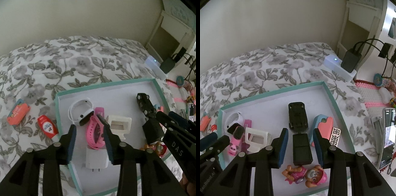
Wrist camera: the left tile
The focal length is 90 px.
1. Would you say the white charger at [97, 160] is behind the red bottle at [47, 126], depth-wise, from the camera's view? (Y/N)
N
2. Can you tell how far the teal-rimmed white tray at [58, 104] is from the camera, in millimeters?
174
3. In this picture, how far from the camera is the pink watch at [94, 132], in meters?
0.169
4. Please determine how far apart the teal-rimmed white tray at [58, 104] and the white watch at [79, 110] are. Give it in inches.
2.0
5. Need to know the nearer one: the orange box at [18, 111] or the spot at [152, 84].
orange box at [18, 111]
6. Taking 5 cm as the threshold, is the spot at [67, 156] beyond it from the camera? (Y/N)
Y
